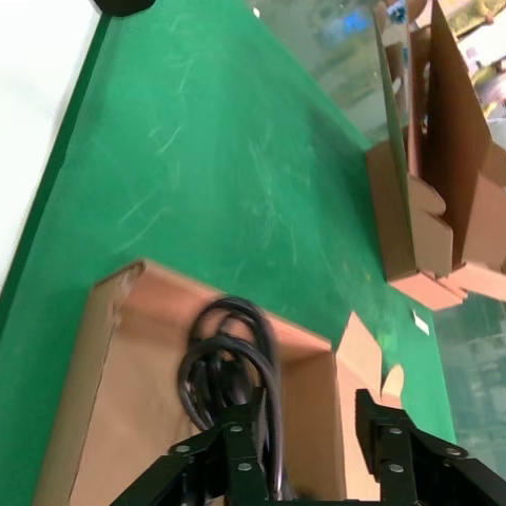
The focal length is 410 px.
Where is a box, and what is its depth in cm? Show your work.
Position in the image: (435, 163)
Endpoints: (420, 31), (464, 298)
Size in the image = sqrt((464 - 420)^2 + (298 - 31)^2) = 271 px
Real size: about 38.6 cm
Depth = focal length * real size / size in the image = 410 * 38.6 / 271 = 58.4 cm
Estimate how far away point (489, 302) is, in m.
4.124
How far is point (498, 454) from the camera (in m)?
2.822
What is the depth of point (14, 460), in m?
0.182
